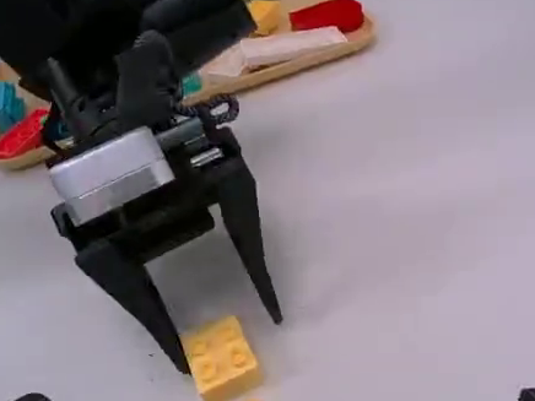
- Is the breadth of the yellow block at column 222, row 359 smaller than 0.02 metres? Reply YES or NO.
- NO
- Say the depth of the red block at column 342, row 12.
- 46.7 centimetres
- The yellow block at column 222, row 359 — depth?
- 24.5 centimetres
